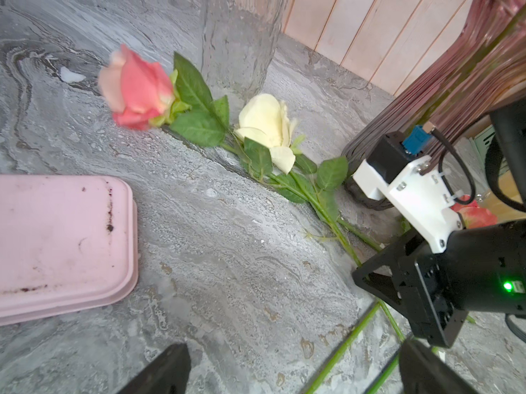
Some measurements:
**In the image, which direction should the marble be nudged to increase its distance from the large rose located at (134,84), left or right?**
right

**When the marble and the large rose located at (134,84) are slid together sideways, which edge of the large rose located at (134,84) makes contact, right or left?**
right

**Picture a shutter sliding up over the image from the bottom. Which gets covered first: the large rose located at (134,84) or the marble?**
the marble

